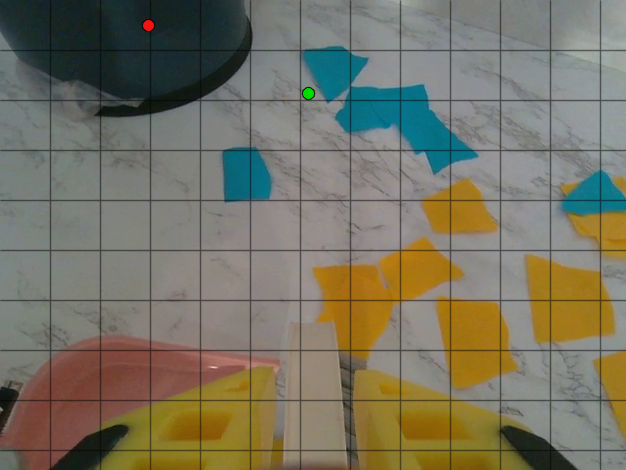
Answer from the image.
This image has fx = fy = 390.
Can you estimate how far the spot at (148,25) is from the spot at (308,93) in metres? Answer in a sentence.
A string stretched from the spot at (308,93) to the spot at (148,25) would measure 0.148 m.
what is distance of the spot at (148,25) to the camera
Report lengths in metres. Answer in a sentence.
The distance between the camera and the spot at (148,25) comes out to 0.296 m.
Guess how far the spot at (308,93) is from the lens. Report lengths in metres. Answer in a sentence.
Along the camera's viewing axis, the spot at (308,93) is 0.375 m out.
